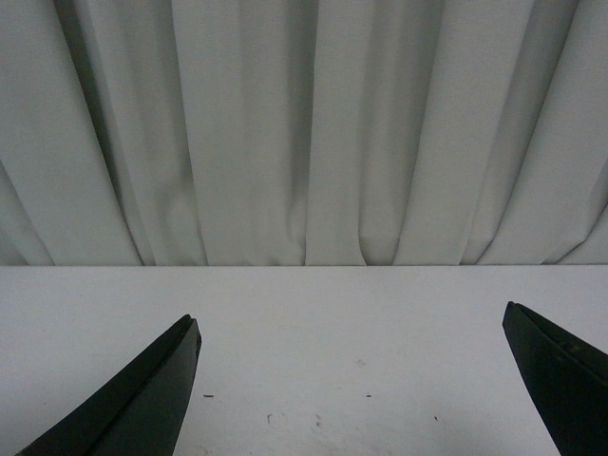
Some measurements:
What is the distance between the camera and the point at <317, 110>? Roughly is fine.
Approximately 381 millimeters.
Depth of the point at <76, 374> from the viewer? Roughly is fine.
That's 378 millimeters.
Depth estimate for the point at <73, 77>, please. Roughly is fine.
Somewhere near 378 millimeters.
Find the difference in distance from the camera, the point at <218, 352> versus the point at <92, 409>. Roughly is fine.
332 millimeters.
